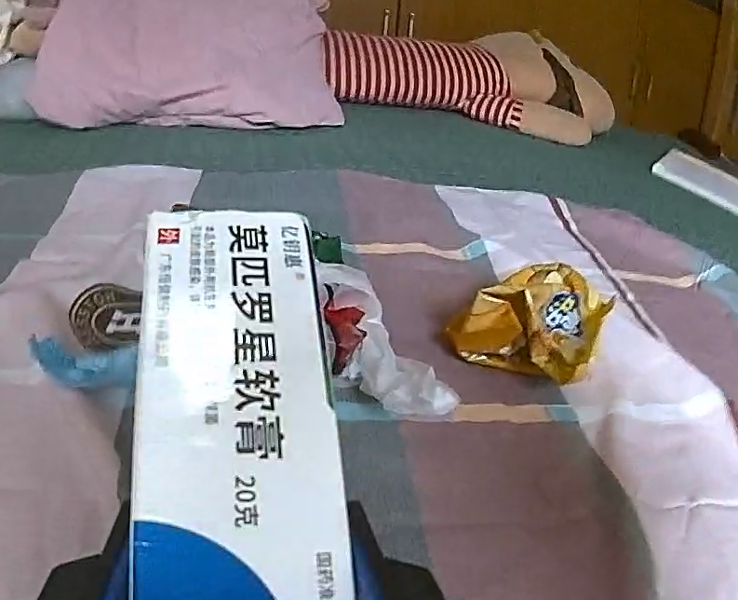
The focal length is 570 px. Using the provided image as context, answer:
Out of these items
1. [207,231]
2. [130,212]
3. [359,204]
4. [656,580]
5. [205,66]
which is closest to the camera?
[207,231]

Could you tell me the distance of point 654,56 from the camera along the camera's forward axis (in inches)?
58.15

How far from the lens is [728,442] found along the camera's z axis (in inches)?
13.62

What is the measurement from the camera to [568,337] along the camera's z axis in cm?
34.9

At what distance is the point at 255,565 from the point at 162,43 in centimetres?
89.9

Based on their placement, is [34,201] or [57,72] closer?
[34,201]

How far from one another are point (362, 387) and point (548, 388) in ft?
0.445

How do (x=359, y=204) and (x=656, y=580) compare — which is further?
(x=359, y=204)

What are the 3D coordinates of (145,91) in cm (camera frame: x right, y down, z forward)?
(-31.3, -31.9, 76.7)

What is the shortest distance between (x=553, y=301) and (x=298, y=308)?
0.275 meters

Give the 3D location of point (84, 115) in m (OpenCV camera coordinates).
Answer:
(-0.406, -0.288, 0.749)

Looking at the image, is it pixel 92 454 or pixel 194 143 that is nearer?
pixel 92 454

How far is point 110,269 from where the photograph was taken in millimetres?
408

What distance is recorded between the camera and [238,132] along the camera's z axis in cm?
79.2

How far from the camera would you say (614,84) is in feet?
4.941

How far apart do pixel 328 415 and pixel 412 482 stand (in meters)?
0.183

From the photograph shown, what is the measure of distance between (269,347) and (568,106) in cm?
117.2

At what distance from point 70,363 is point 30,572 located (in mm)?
120

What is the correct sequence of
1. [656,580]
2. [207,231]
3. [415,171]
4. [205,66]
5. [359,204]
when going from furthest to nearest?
[205,66] → [415,171] → [359,204] → [656,580] → [207,231]

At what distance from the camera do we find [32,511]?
0.216 m

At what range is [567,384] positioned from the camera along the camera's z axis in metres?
0.376

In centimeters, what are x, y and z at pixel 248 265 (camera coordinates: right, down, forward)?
(-2.8, -0.8, 13.1)

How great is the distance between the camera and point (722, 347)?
0.467 m
